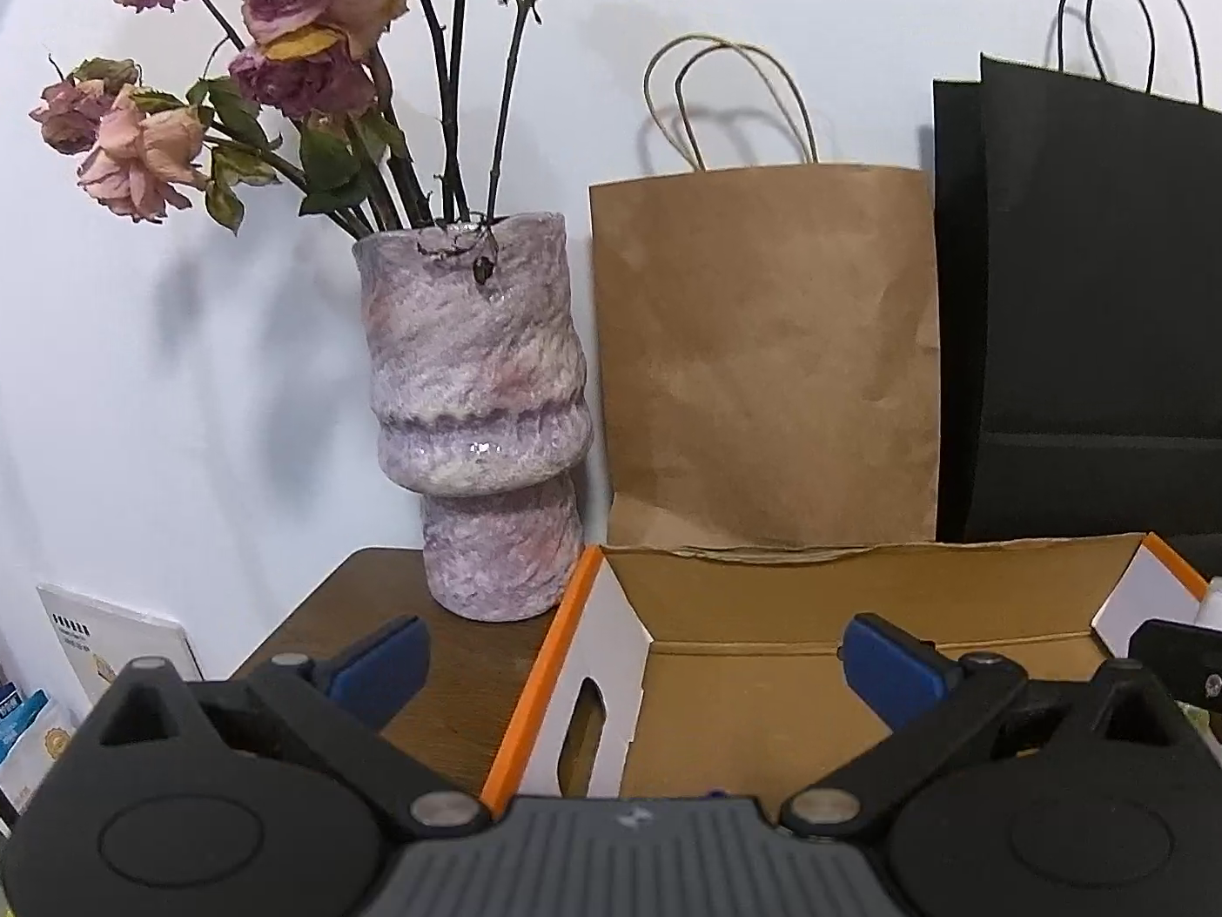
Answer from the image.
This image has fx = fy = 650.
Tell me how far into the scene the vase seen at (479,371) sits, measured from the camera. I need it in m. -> About 0.332 meters
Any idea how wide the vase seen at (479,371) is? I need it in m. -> About 0.125 meters
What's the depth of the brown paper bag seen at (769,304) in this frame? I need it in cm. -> About 35.6 centimeters
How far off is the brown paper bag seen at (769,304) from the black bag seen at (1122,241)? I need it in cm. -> About 21.1 centimeters
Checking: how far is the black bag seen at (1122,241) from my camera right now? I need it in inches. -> About 10.4 inches
